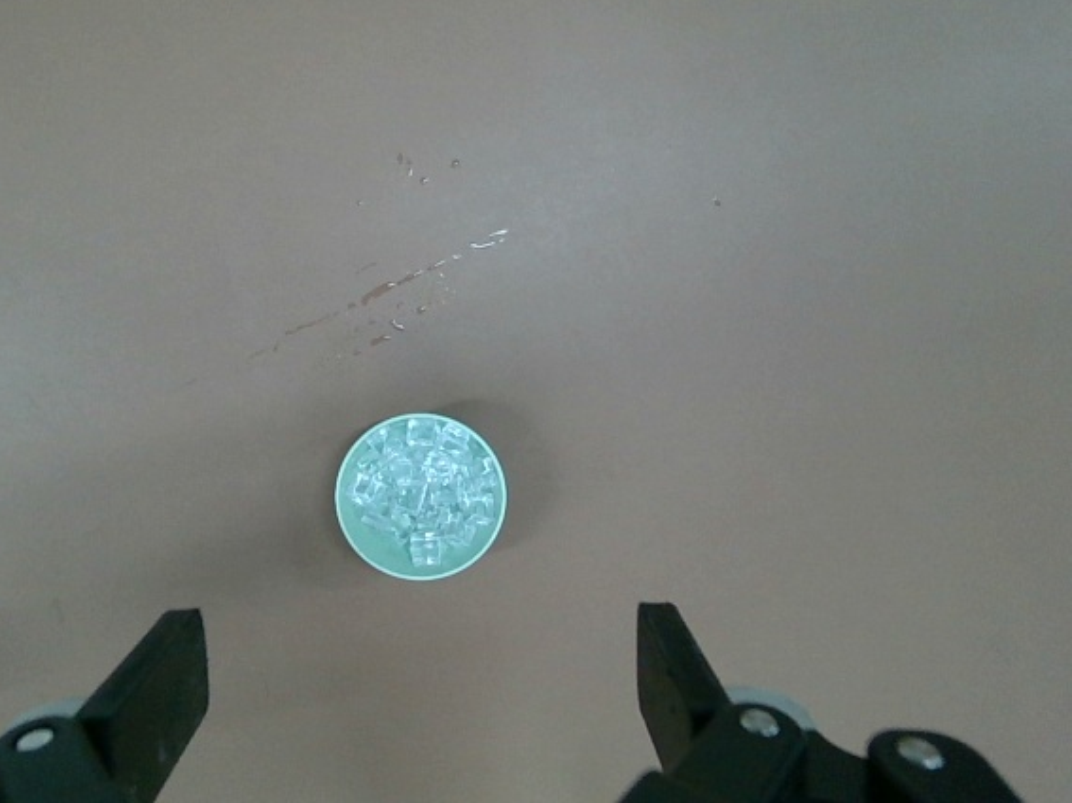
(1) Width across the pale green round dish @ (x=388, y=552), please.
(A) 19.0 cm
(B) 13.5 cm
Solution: B
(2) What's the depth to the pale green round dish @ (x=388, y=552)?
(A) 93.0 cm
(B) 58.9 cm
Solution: B
